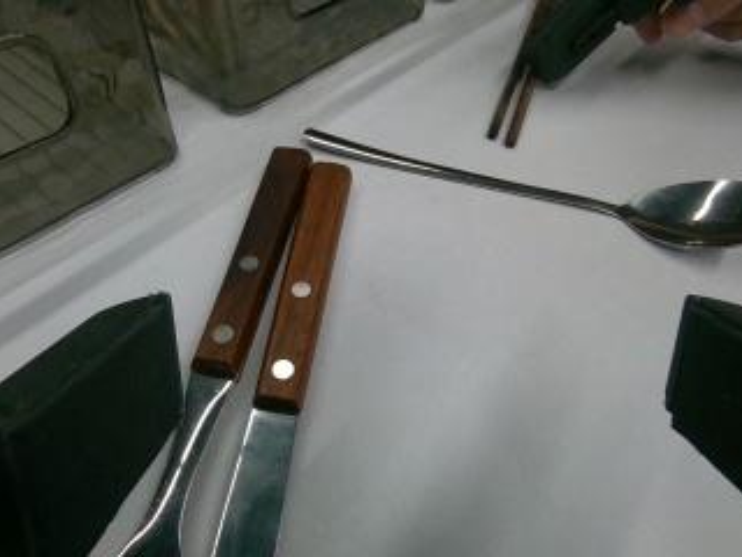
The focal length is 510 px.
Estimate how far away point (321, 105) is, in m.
0.23
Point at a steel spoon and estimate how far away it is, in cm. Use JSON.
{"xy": [719, 214], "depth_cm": 18.7}
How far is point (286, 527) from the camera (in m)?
0.12
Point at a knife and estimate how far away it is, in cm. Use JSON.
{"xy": [256, 493], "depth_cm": 12.3}
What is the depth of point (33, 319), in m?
0.15
